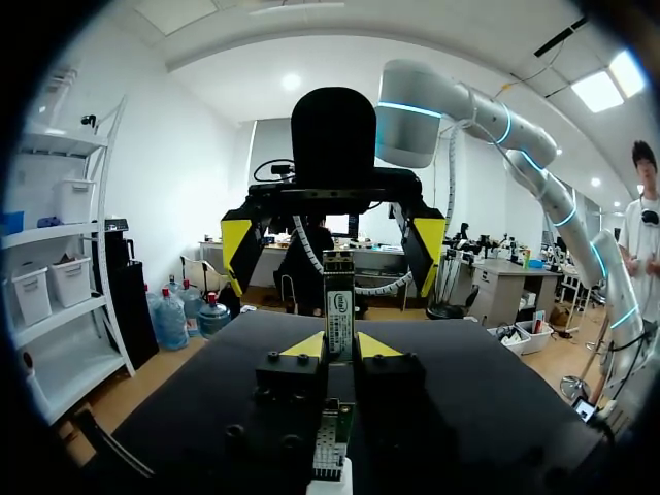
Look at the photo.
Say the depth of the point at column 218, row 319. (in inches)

50.5 in

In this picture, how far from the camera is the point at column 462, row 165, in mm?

2645 mm

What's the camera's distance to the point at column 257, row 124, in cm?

277.3 cm

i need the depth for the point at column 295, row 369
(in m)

0.072 m

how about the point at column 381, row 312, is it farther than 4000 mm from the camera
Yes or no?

no

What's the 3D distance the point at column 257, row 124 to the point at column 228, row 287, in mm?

2504 mm

